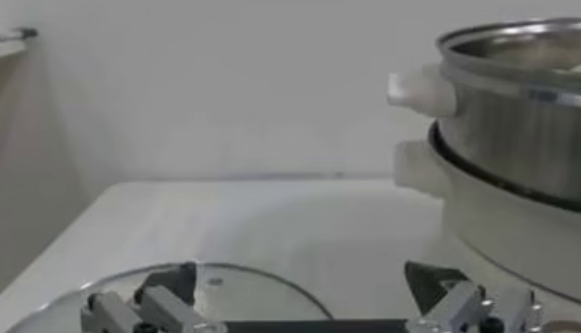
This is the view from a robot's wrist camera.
The z-distance from the camera to point (324,260) is 0.531 m.
Given point (386,2) and point (38,195), the farther one from the lens is point (38,195).
Point (43,35) sits 0.695 m from the camera.
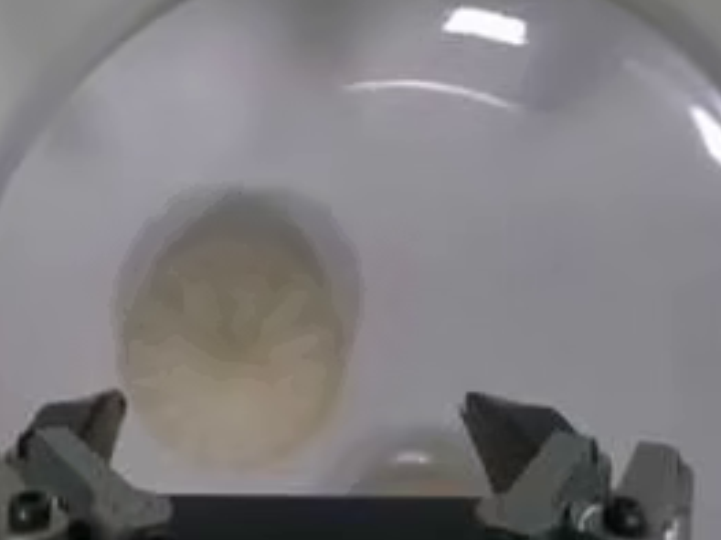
The z-distance from the camera to point (694,420) is 0.363 m.
Point (418,352) sits 0.348 m from the camera.
